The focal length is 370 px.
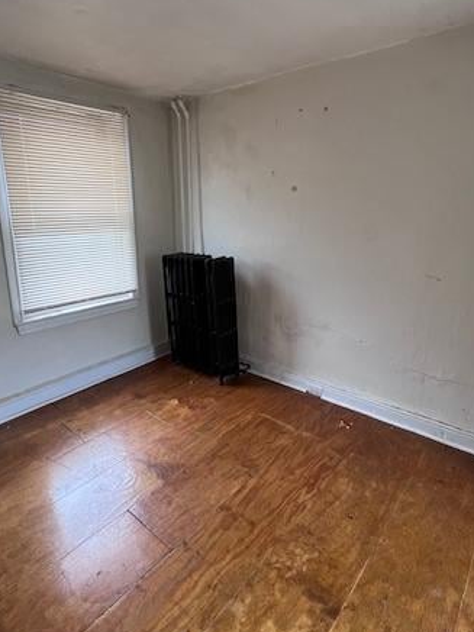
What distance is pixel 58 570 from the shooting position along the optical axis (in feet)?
5.05

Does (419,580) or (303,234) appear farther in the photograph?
(303,234)

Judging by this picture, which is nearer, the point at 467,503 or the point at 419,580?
the point at 419,580

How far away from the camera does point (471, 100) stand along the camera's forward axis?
1801 millimetres

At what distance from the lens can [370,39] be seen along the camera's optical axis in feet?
6.21

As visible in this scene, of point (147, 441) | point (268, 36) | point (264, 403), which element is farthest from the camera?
point (264, 403)

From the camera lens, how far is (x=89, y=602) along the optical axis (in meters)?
1.43

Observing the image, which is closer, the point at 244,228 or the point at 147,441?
the point at 147,441

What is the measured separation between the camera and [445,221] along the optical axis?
2.00 m

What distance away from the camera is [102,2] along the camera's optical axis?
4.73ft

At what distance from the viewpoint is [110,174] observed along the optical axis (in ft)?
9.01

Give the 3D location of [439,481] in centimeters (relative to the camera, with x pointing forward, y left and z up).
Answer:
(198, -101, -81)

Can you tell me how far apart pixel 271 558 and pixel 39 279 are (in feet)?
6.99

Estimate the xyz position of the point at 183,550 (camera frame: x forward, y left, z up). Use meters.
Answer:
(1.62, 0.22, -0.94)

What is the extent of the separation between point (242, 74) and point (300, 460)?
8.09 ft

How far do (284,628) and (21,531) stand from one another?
116cm

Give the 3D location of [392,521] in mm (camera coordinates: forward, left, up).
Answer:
(1755, -679, -885)

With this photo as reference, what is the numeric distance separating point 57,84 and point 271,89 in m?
1.45

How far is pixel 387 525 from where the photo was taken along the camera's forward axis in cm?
173

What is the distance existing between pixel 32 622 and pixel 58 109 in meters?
2.68

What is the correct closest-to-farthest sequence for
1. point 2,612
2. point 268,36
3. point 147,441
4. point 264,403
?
1. point 2,612
2. point 268,36
3. point 147,441
4. point 264,403

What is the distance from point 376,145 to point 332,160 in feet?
0.90

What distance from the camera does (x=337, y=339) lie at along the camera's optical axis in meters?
2.62
